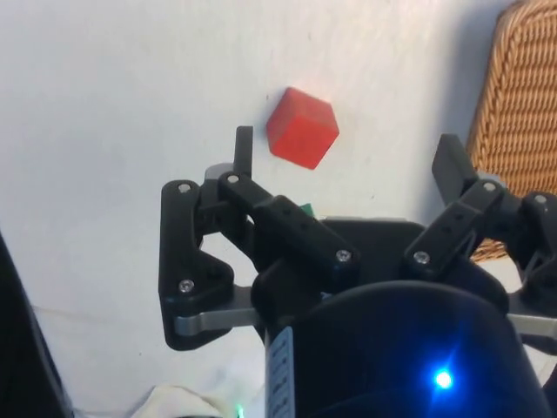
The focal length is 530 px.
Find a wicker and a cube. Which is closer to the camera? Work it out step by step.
Wicker: pixel (513, 135), depth ≈ 54.9 cm
Cube: pixel (302, 130), depth ≈ 47.9 cm
Compare the depths: 47.9 < 54.9
Closer to the camera: cube
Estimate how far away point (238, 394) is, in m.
0.881
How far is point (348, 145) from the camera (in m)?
0.557
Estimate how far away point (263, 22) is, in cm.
46.0
